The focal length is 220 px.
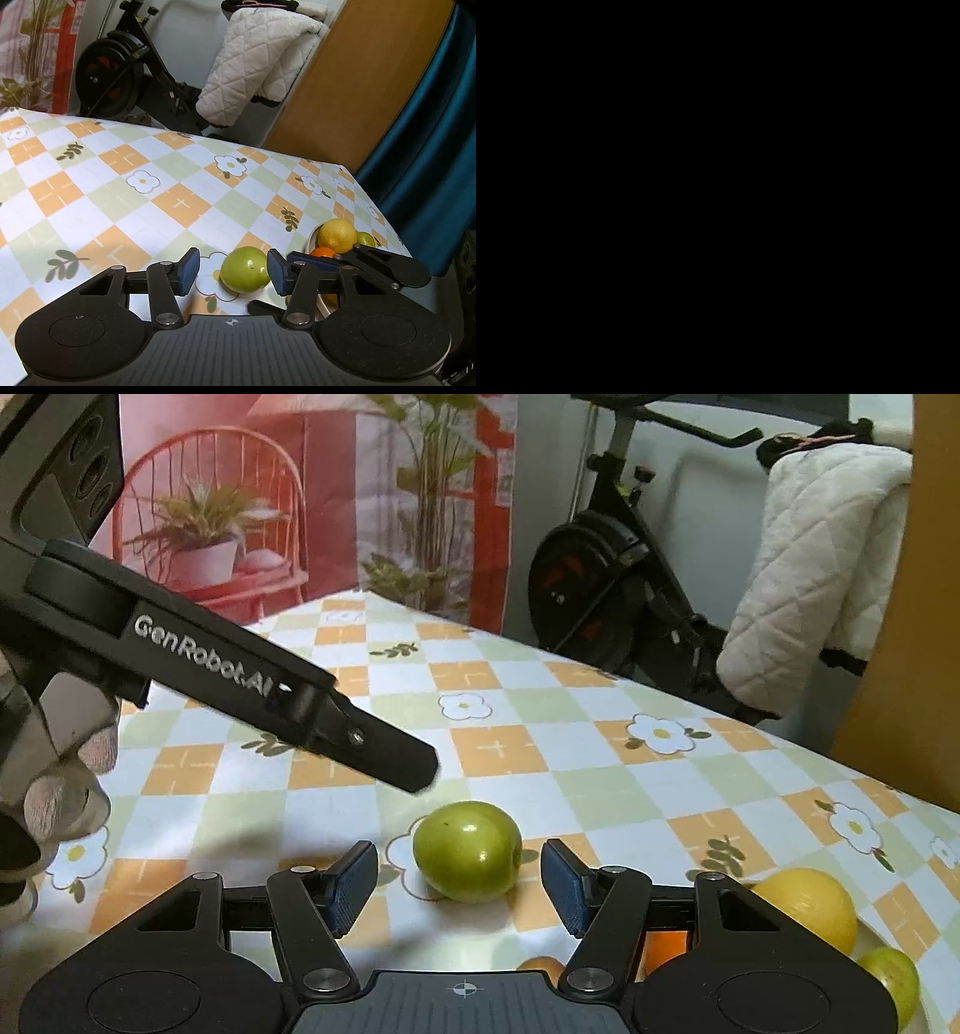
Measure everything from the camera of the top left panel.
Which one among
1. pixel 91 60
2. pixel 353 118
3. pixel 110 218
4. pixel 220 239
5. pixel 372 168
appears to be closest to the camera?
pixel 110 218

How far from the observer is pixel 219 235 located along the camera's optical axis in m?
0.255

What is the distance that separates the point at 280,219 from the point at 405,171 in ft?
1.684

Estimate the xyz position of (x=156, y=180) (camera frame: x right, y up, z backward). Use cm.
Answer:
(-9.9, 2.7, -27.7)

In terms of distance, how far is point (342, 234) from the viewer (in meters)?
0.264

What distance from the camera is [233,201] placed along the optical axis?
12.10 inches

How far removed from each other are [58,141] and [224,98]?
1.852ft

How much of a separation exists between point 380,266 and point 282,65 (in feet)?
2.377

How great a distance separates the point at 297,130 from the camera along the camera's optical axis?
24.56 inches

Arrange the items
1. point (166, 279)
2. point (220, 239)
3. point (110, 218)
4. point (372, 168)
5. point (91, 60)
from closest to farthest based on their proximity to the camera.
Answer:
point (166, 279) → point (110, 218) → point (220, 239) → point (372, 168) → point (91, 60)

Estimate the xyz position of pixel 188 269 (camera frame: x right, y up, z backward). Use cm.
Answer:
(-2.4, -3.7, -11.6)

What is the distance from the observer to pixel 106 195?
0.226 metres

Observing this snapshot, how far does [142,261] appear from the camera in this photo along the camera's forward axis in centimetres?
19.3

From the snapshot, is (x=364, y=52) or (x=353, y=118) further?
(x=353, y=118)

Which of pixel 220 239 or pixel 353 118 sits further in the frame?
pixel 353 118

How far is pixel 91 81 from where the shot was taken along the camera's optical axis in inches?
34.21

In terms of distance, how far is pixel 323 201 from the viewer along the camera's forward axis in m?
0.412

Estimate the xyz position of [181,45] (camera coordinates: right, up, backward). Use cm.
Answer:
(-28.6, 87.1, -99.8)

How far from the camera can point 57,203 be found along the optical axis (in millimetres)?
188

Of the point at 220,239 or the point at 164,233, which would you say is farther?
the point at 220,239

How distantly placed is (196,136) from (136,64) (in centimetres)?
77.0

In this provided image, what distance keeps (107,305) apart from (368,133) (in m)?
0.731

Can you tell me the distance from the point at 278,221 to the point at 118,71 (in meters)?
1.033
